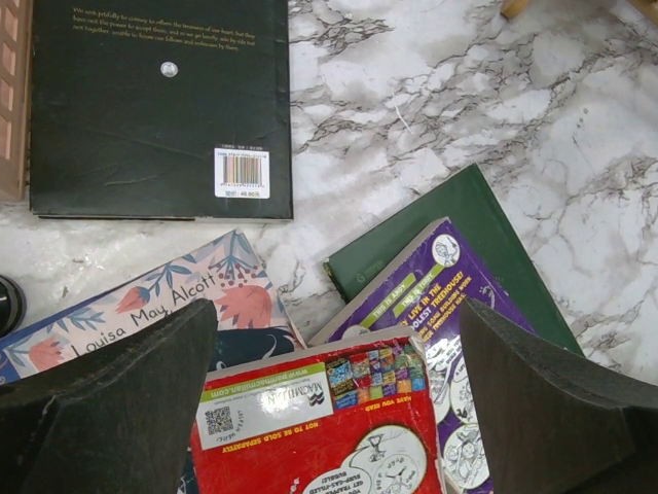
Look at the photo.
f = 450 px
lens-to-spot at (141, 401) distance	9.8cm
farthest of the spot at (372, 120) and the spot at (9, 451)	The spot at (372, 120)
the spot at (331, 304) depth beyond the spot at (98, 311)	8.7cm
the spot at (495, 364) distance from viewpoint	10.8cm
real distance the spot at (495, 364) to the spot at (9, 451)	9.6cm
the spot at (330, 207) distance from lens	32.7cm
